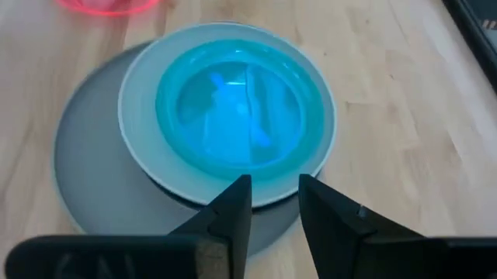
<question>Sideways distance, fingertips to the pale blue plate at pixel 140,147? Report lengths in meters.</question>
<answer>0.094 to the left</answer>
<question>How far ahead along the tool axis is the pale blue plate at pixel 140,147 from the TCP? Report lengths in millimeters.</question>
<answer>81</answer>
